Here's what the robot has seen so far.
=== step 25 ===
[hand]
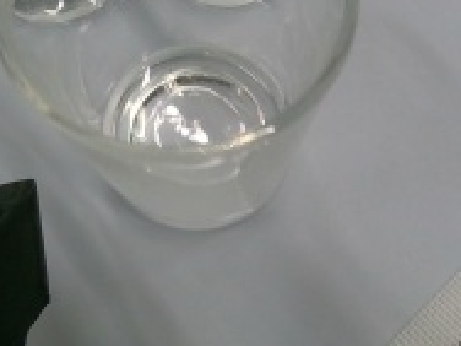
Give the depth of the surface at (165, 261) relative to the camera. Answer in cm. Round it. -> 18 cm
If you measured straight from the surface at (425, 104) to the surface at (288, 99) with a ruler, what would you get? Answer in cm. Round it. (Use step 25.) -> 5 cm
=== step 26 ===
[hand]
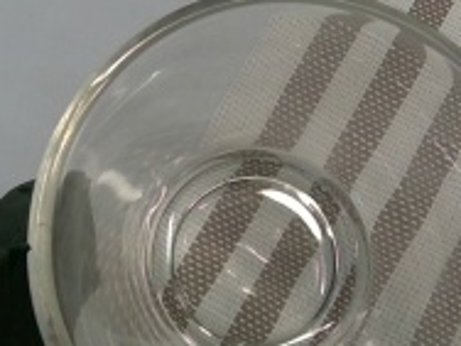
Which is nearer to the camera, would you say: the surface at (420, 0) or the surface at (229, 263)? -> the surface at (229, 263)
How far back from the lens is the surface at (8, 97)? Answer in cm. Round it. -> 16 cm
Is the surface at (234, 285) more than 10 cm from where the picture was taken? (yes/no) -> yes
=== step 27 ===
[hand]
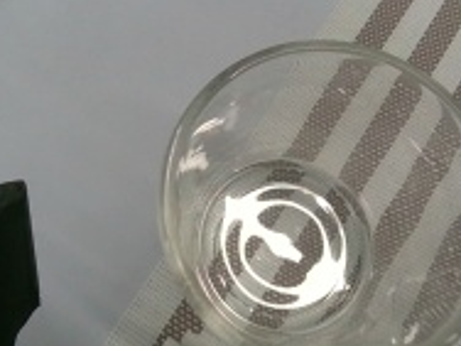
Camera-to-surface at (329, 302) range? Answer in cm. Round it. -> 19 cm
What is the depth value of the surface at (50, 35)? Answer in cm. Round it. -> 21 cm
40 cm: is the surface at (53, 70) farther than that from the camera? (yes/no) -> no
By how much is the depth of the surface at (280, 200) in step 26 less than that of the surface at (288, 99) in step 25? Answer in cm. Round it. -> 4 cm
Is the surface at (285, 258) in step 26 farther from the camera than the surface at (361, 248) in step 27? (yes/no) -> no
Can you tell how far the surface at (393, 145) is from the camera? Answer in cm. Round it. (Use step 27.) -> 21 cm
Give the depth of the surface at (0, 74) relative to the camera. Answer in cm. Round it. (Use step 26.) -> 17 cm
